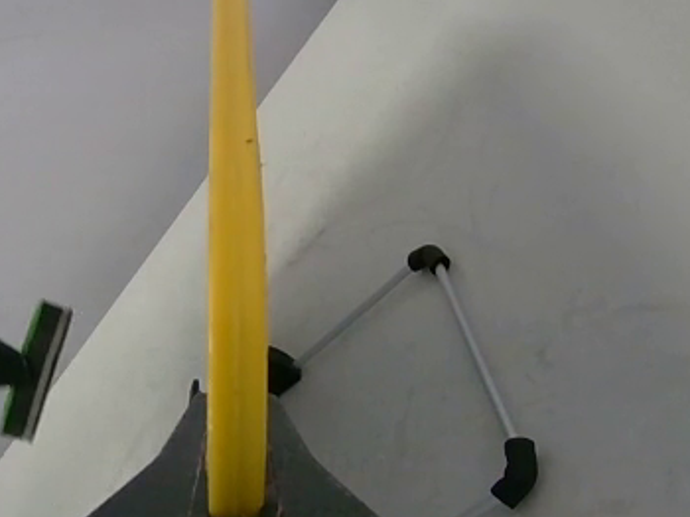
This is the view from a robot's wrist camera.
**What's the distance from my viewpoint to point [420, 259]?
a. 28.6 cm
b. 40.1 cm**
b

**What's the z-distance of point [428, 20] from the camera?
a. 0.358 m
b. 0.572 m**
b

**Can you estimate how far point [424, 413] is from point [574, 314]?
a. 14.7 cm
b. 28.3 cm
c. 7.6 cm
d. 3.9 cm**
c

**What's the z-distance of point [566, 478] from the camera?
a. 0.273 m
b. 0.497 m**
a

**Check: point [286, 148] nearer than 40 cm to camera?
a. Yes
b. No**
b

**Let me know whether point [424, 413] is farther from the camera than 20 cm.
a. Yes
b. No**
a

